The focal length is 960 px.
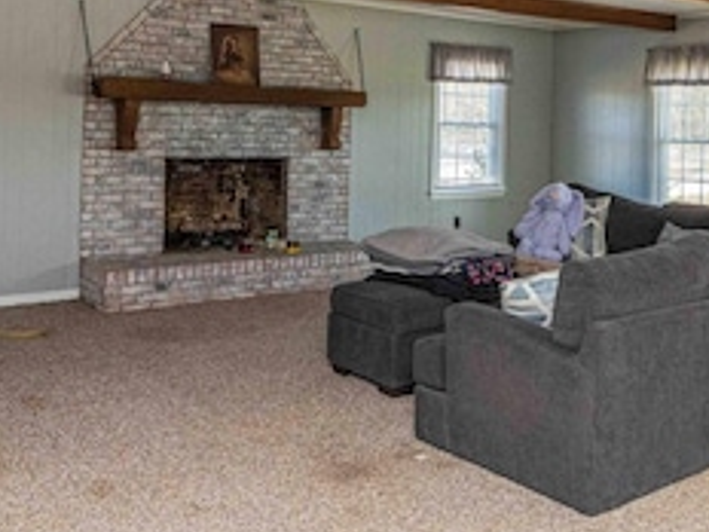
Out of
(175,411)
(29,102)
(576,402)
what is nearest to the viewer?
(576,402)

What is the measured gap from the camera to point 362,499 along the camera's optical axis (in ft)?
11.7

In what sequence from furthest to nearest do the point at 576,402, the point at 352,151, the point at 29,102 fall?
1. the point at 352,151
2. the point at 29,102
3. the point at 576,402

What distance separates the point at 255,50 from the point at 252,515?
194 inches

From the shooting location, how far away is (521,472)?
363 cm

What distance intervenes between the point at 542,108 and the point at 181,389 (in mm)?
5528

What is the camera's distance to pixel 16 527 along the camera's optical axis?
136 inches

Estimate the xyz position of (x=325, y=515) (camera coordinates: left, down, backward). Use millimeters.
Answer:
(76, 831, -3457)

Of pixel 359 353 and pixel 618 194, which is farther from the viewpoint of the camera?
pixel 618 194

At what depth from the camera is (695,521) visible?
10.8ft

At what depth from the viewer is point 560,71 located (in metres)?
9.29

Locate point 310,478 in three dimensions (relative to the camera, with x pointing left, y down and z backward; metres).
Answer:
(0.14, 0.78, -3.80)

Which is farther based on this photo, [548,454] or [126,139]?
[126,139]

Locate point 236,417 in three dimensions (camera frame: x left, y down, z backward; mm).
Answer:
(496, 657, -4568)

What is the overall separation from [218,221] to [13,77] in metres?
1.86

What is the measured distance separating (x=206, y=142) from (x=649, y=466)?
16.2 feet

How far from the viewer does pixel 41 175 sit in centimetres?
705

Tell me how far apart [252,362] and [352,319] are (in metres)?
0.77

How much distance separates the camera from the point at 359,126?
8.34 meters

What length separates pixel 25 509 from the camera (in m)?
3.60

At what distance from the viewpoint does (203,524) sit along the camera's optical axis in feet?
11.3

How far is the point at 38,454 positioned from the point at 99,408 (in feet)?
2.03

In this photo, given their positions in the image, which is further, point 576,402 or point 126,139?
point 126,139
